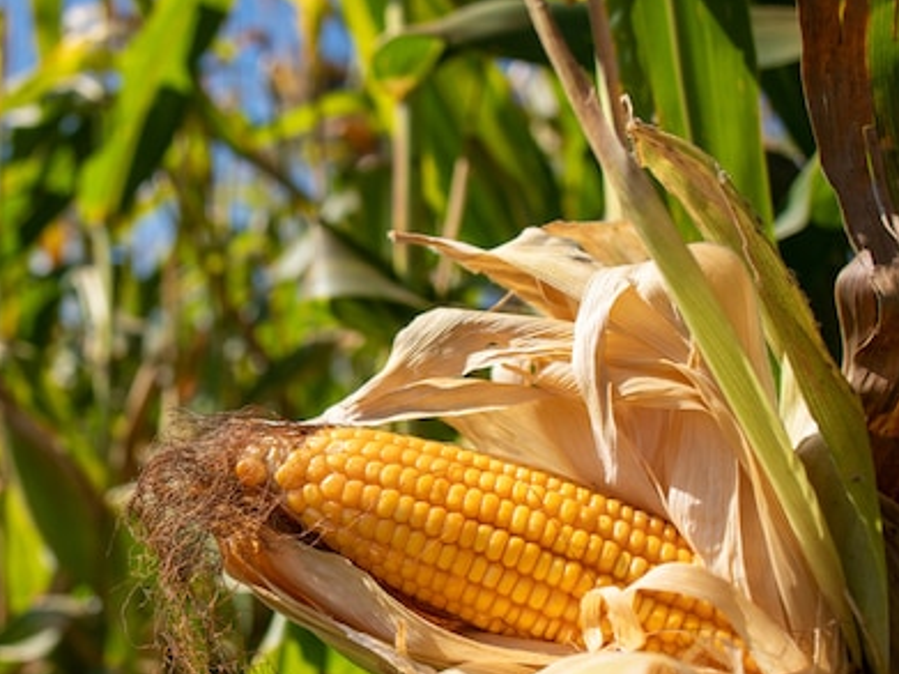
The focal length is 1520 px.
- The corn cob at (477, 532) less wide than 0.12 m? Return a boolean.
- true
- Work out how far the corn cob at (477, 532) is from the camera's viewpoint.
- 48.1 cm
